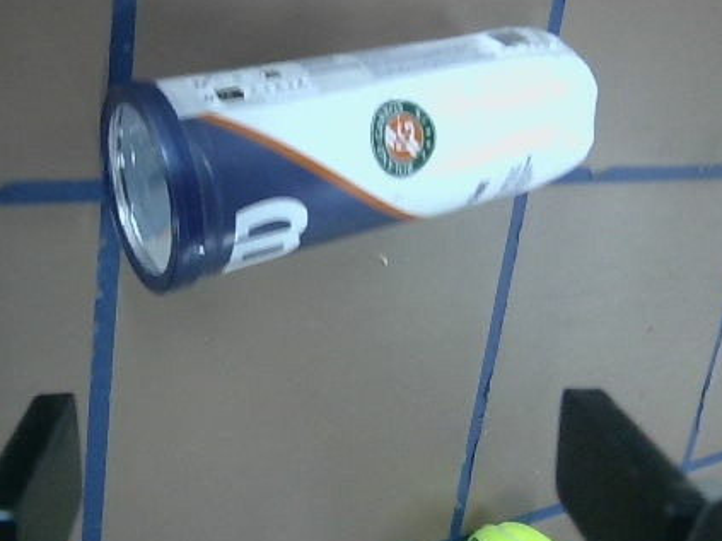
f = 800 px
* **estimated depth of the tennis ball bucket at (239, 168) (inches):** 10.6
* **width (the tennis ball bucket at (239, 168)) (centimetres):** 6.8
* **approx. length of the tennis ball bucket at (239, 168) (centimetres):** 21.4
